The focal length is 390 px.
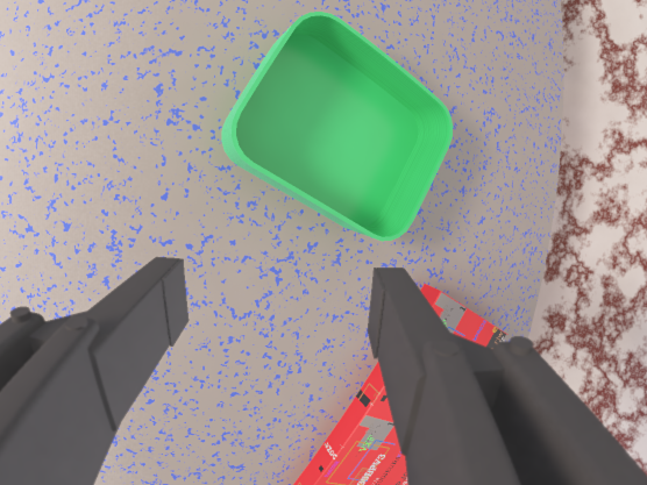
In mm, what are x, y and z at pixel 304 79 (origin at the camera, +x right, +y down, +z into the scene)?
(-11, -94, 209)

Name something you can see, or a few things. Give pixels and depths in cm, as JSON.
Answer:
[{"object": "tray", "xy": [340, 128], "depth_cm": 22.4}, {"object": "box", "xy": [368, 435], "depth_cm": 25.9}]

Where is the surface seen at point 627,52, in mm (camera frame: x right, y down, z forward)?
(487, -290, 422)

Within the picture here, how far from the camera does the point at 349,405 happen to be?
27.2 centimetres

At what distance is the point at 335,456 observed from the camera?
0.829ft

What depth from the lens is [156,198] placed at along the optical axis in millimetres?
194

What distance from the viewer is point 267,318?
23.3 cm

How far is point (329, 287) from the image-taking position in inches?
9.66

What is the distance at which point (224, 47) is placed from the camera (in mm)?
191

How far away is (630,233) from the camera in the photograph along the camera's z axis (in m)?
0.450

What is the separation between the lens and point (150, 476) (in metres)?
0.222

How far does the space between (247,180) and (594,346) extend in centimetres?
59.0
